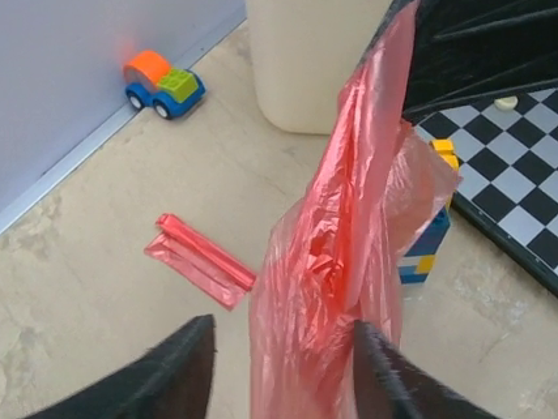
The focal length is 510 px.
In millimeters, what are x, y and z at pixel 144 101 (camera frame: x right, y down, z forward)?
(-158, -127, 624)

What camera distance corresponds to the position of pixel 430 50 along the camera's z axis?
0.518 feet

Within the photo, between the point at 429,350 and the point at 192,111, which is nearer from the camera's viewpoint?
the point at 429,350

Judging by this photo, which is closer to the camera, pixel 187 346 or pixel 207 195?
pixel 187 346

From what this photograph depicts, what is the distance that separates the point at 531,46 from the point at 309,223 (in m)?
0.09

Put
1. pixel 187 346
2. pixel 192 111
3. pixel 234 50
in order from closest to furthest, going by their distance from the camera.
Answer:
pixel 187 346
pixel 192 111
pixel 234 50

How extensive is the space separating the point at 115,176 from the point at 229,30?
271 mm

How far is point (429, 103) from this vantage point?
0.552 ft

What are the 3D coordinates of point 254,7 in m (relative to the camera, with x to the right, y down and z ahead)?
(-0.022, -0.185, 0.482)

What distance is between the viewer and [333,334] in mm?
143

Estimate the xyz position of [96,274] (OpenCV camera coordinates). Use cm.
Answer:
(-18.0, 6.5, 51.0)

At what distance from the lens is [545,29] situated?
6.21 inches

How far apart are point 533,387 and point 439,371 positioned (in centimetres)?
8.8

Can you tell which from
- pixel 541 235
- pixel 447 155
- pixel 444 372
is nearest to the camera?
pixel 447 155

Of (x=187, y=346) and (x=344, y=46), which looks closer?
(x=187, y=346)

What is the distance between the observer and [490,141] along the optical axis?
1.874 feet

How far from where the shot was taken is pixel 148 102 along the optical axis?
0.62 meters

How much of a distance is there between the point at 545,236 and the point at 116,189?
17.91 inches

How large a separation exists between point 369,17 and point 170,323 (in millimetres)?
331

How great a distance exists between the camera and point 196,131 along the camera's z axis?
609 mm

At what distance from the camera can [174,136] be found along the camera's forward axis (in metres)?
0.60

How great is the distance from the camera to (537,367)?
45.1 centimetres

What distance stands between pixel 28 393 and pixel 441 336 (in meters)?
0.38
